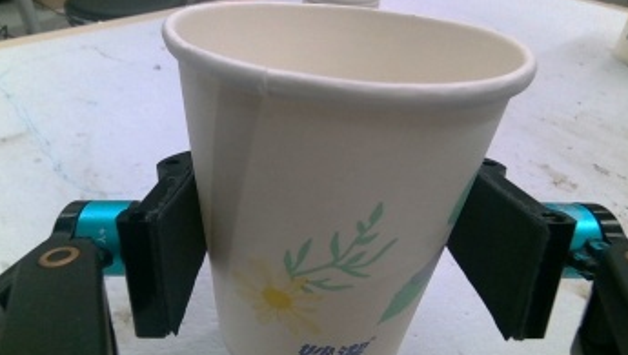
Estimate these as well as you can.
**Question:** How far off is the white paper cup seen at (334, 182) from point (590, 179)?
**Answer:** About 8.3 inches

**Question:** How far back from the lens is the white paper cup seen at (334, 182)?
**Answer:** About 2.5 inches

**Question:** From this vantage point, how far off is point (590, 179)?
**Answer:** About 8.6 inches

